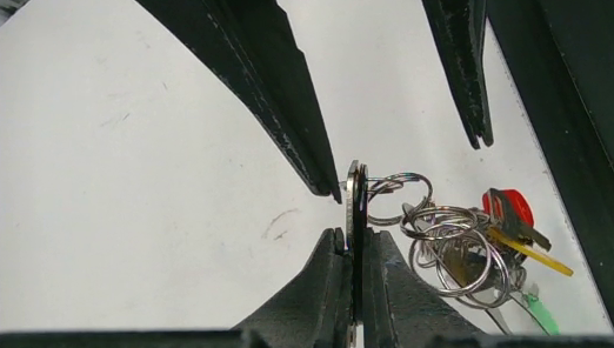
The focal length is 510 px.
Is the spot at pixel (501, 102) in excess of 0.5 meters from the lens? no
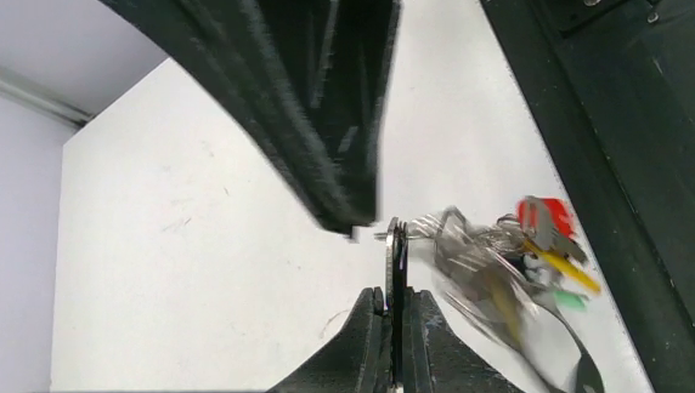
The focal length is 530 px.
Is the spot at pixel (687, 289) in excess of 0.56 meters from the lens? no
